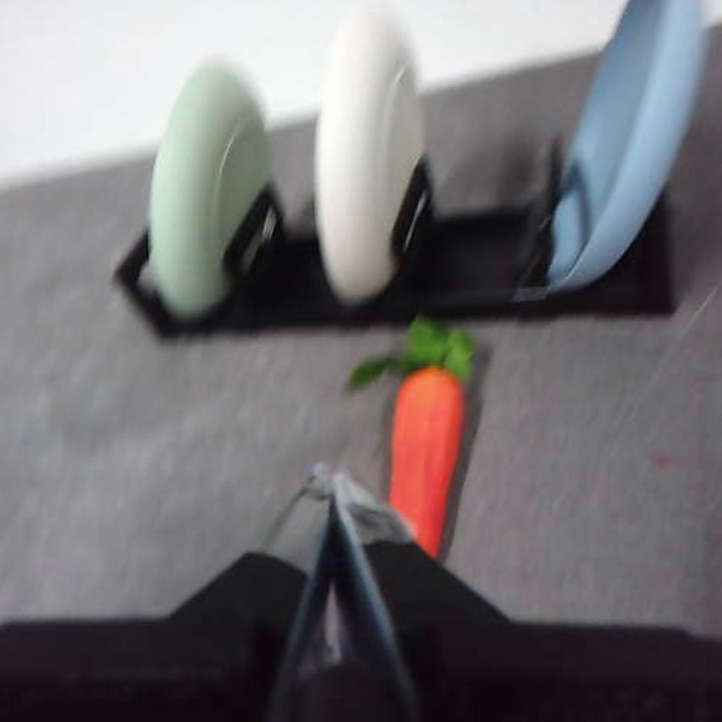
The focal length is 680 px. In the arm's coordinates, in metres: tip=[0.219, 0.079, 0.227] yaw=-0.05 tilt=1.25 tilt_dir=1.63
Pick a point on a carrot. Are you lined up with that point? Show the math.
Carrot: at (427, 452)
Spot straight below the gripper: below the picture
Gap right in the picture ~ 0.001 m
Gap up in the picture ~ 0.165 m
Picture right, in the arm's axes = (cos(yaw), sin(yaw)) = (cos(-0.05), sin(-0.05)) = (0.999, -0.050)
Picture up, in the arm's axes = (-sin(yaw), cos(yaw)) = (0.050, 0.999)
Move = gap right * picture right + gap up * picture up = 0.001 * (0.999, -0.050) + 0.165 * (0.050, 0.999) = (0.009, 0.165) m
New position = tip + move = (0.219, 0.079) + (0.009, 0.165) = (0.228, 0.244) m
Distance to move = sqrt(0.009**2 + 0.165**2) = 0.165 m
Lined up (within 0.02 m)? 0.165 >= 0.02, so no
